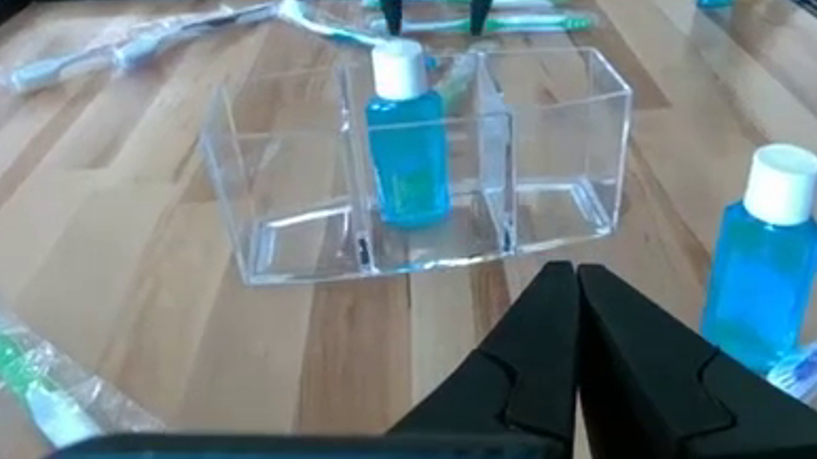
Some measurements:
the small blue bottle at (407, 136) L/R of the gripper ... Left
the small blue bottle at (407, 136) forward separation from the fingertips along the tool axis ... 0.226 m
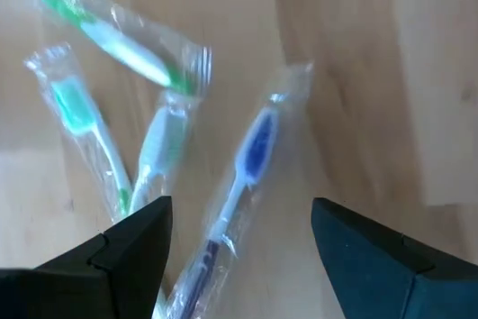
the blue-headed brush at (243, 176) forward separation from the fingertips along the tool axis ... 0.019 m
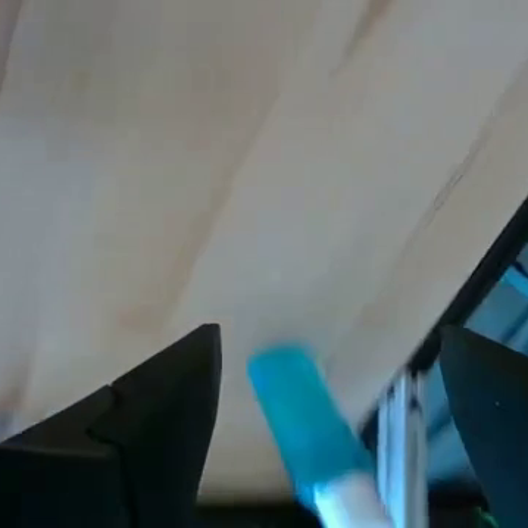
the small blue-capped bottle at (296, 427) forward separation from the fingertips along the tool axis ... 0.057 m
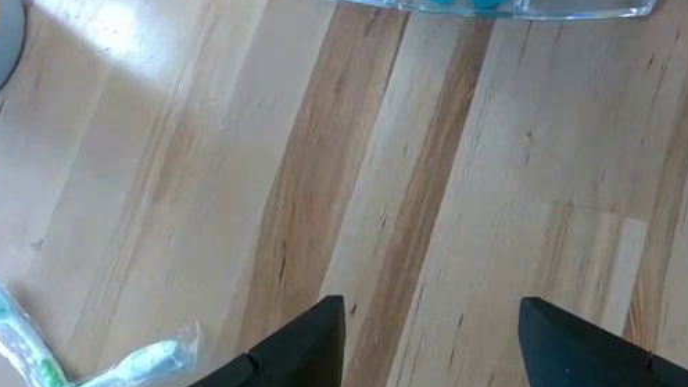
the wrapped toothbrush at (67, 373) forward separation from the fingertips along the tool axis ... 0.105 m
